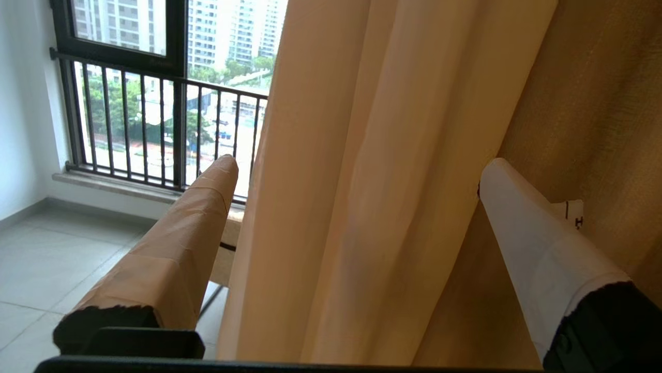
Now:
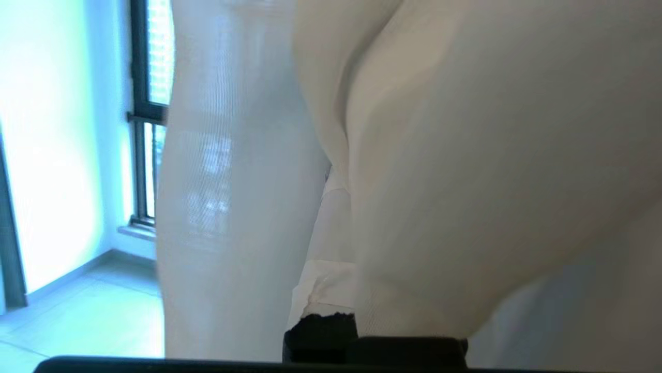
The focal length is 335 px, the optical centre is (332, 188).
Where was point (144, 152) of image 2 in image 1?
[75, 93]
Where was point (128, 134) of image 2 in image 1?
[54, 72]
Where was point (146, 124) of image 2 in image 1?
[75, 63]
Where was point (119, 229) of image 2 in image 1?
[54, 176]
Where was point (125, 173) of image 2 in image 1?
[56, 116]
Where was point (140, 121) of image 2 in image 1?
[68, 59]
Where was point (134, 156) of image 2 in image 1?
[64, 98]
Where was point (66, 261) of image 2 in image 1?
out of view
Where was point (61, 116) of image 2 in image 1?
out of view
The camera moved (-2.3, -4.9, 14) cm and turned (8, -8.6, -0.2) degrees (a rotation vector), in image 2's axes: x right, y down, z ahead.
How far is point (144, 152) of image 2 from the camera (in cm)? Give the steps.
Match in image 1: (75, 93)
Lens distortion: small
With the camera's turn undone = (75, 93) rotated by (-8, 8.6, 0.2) degrees = (153, 148)
Shift in x = 153 - 144 = 9 px, too small to triangulate
Depth ≈ 229.2 cm
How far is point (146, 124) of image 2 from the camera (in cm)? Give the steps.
Match in image 1: (75, 63)
Lens distortion: small
With the camera's turn undone = (75, 63) rotated by (-8, 8.6, 0.2) degrees = (155, 122)
Shift in x = 155 - 146 = 9 px, too small to triangulate
Depth ≈ 223.3 cm
